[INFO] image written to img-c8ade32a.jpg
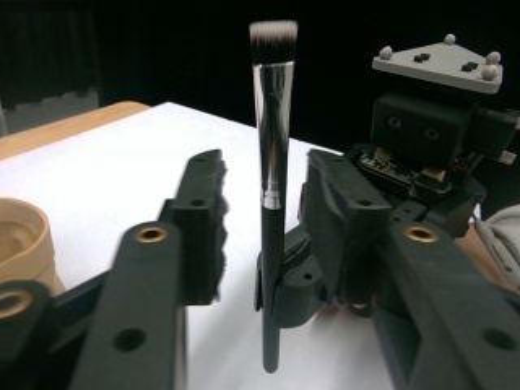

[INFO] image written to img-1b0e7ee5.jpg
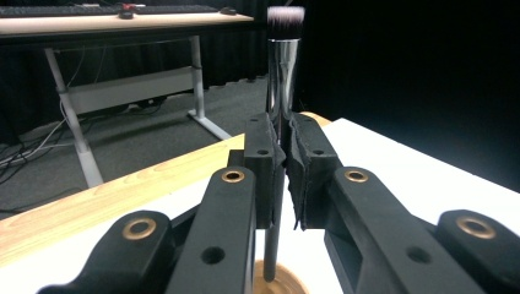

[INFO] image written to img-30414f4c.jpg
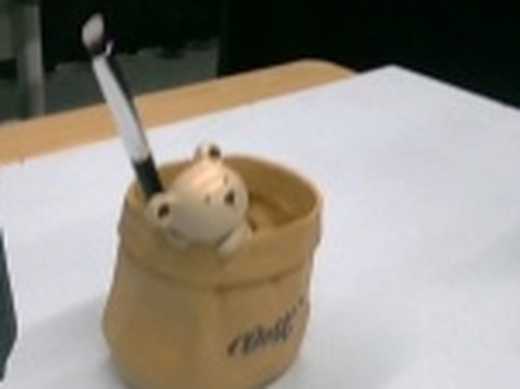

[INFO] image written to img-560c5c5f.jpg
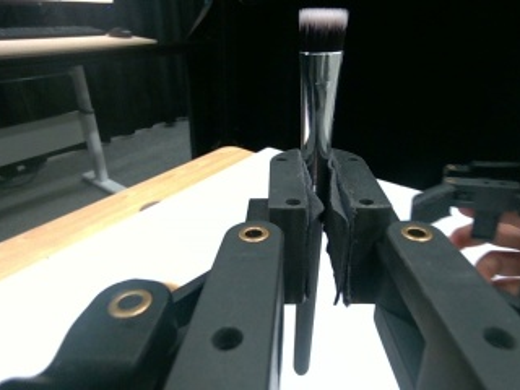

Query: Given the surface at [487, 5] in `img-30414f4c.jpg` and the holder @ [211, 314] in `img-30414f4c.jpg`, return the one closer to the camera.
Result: The holder @ [211, 314] in `img-30414f4c.jpg`, it seems.
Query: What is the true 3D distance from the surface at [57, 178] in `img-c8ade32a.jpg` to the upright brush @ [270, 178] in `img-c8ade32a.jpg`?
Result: roughly 35.6 cm
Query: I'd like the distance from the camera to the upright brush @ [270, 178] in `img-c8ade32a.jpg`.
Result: The upright brush @ [270, 178] in `img-c8ade32a.jpg` sits about 10.3 cm away.
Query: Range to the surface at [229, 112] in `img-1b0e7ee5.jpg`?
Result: Looks like 203.2 cm.
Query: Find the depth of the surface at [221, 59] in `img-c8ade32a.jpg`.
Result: The surface at [221, 59] in `img-c8ade32a.jpg` sits about 107.4 cm away.
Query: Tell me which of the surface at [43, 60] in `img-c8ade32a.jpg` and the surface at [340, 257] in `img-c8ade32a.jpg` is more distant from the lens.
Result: The surface at [43, 60] in `img-c8ade32a.jpg` sits farther back.
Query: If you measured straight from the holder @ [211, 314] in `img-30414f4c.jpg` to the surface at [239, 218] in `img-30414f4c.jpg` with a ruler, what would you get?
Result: The distance is about 4.1 cm.
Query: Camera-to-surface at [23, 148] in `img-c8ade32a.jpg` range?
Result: The depth is 44.6 cm.
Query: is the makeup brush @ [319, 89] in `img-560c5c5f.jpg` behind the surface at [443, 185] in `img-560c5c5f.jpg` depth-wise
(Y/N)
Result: N.
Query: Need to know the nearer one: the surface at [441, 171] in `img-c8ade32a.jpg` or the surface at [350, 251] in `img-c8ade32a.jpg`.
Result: It's the surface at [350, 251] in `img-c8ade32a.jpg`.
